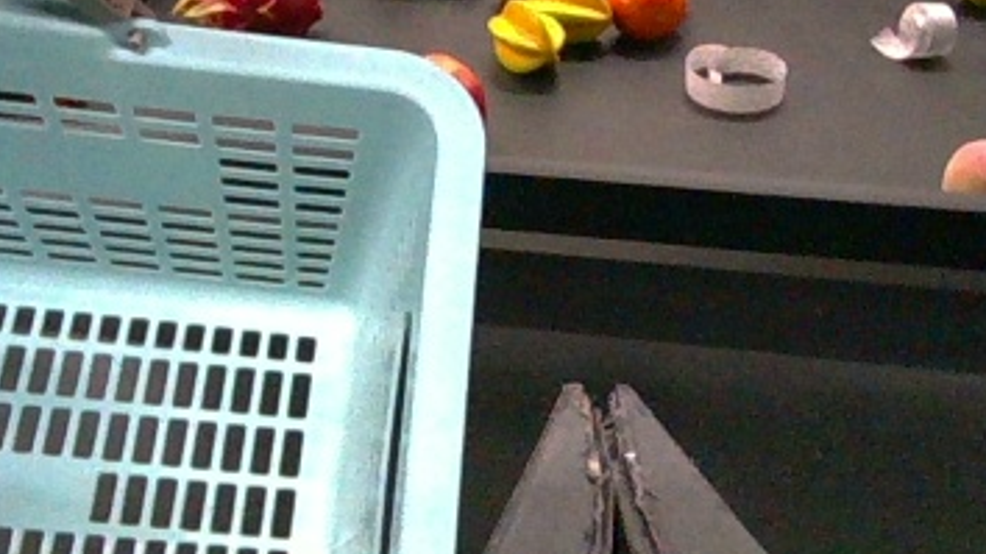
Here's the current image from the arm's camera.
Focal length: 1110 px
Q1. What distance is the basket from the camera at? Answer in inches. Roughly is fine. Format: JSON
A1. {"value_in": 22}

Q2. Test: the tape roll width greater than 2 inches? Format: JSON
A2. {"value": true}

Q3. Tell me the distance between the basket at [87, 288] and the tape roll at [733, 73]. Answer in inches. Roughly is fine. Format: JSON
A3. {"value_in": 29}

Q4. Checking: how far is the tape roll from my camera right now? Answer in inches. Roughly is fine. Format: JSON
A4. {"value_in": 43}

